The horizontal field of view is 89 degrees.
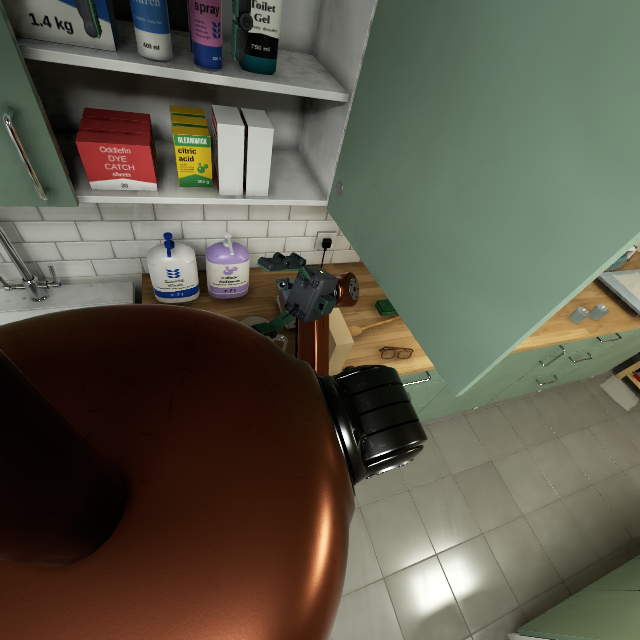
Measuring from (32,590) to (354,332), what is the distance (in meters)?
1.120

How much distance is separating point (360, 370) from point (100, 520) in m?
0.250

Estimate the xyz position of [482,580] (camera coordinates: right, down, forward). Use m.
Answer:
(0.790, 1.266, 1.582)

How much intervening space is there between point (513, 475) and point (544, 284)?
205.4 cm

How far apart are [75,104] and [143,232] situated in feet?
1.263

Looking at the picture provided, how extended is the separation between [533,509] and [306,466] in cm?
225.4

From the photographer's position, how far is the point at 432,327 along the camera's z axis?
0.585 m

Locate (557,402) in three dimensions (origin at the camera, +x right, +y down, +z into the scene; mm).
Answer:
(1754, 609, 2404)

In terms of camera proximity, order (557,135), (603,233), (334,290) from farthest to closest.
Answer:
(334,290)
(557,135)
(603,233)

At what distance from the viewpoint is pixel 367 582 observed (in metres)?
1.484

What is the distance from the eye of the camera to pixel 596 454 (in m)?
2.183

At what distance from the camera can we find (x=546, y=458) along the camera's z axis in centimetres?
208.5

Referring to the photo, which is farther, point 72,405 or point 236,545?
point 72,405

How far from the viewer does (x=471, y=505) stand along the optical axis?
1.800 m

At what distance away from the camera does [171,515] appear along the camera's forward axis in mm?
199

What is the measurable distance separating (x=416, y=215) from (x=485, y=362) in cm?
27.3

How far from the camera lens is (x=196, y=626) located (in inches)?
6.75

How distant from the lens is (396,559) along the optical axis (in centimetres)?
156.4

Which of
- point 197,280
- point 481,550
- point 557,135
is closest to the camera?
point 557,135

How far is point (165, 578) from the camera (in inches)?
7.11

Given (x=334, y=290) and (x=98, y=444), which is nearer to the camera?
(x=98, y=444)

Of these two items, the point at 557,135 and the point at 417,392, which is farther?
the point at 417,392

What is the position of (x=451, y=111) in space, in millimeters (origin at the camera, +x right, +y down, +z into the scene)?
(191, -302, 472)
